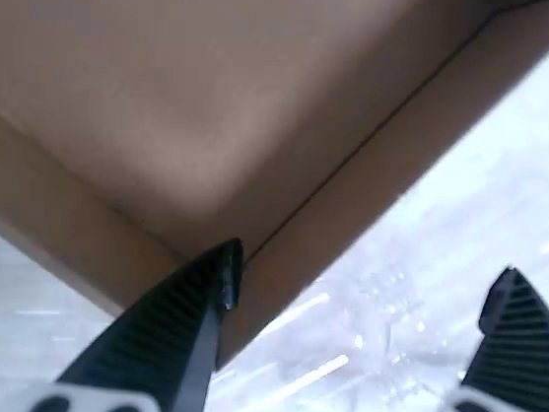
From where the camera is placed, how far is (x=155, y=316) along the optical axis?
101 mm

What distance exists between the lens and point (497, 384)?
0.083m

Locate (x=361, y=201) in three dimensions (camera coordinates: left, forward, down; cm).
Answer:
(-2.8, 14.3, -0.1)

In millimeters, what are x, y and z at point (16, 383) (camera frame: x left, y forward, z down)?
(101, 173, 70)

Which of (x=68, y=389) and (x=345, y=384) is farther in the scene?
(x=345, y=384)

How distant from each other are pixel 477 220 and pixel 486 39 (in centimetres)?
7.4

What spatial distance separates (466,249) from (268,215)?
8.9cm

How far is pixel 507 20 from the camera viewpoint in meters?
0.155

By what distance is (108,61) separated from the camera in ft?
0.501

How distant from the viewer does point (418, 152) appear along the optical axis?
0.449 ft

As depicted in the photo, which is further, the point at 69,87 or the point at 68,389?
the point at 69,87

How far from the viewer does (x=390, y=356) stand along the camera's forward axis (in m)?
0.200

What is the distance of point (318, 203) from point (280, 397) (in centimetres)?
9.3

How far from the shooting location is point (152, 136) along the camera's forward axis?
0.162 m

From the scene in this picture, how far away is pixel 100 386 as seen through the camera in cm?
8.0

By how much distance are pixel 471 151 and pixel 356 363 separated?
10.4 centimetres

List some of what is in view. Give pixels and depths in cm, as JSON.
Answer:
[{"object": "cardboard box", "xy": [146, 91], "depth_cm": 15.7}]
